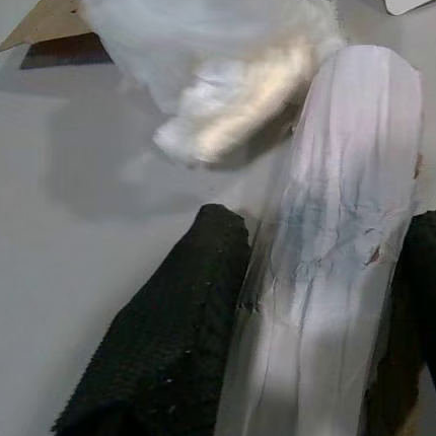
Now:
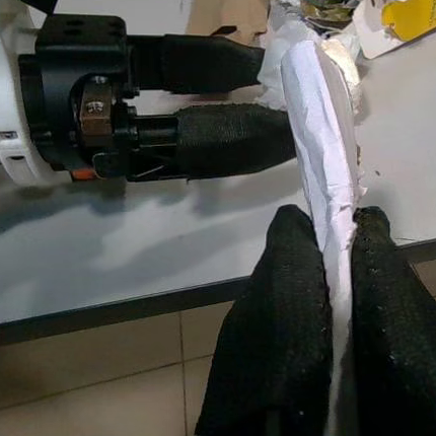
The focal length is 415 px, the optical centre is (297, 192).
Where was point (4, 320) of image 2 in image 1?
out of view
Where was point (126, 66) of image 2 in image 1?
out of view
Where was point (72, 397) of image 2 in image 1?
hidden
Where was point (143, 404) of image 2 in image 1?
hidden
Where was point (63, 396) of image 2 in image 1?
hidden
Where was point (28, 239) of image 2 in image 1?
out of view
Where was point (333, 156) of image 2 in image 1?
moved
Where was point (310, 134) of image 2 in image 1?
moved
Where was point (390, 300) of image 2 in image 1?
on the gripper
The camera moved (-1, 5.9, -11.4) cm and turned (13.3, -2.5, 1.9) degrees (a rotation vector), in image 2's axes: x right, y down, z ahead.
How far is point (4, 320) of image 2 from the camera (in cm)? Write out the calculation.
In image 1: out of view, so can't triangulate
Estimated depth ≈ 15.4 cm
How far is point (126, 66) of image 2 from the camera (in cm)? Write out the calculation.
In image 1: out of view, so can't triangulate
Estimated depth ≈ 14.2 cm
